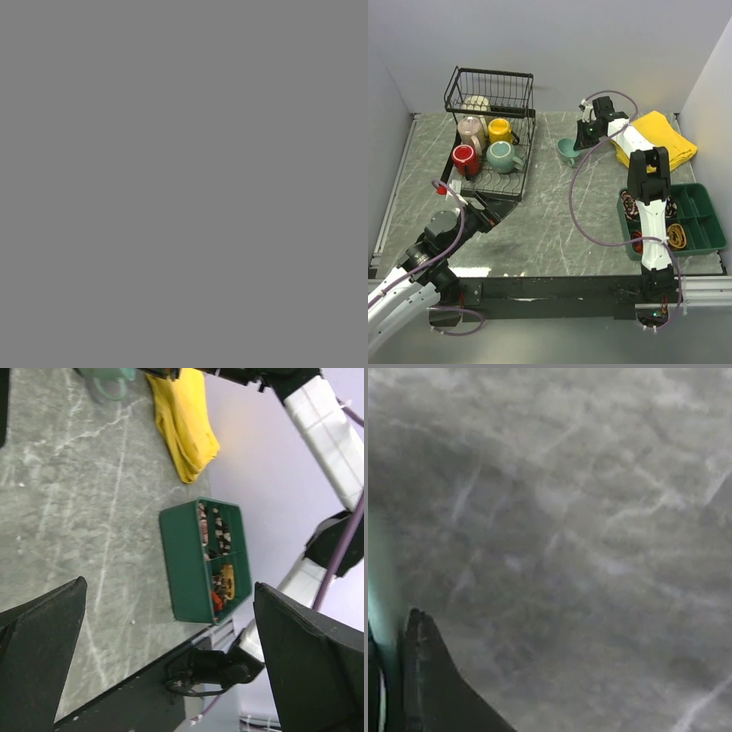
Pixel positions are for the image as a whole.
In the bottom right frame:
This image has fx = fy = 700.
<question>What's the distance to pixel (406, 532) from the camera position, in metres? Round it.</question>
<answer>It's about 0.18 metres away.</answer>
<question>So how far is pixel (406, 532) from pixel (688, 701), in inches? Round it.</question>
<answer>~3 inches</answer>
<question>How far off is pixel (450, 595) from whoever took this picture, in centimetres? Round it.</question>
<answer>Around 18 centimetres.</answer>
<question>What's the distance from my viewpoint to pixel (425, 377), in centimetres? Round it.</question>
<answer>The depth is 17 centimetres.</answer>
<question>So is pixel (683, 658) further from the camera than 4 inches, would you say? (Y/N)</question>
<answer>Y</answer>
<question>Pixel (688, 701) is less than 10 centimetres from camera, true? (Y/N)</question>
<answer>N</answer>
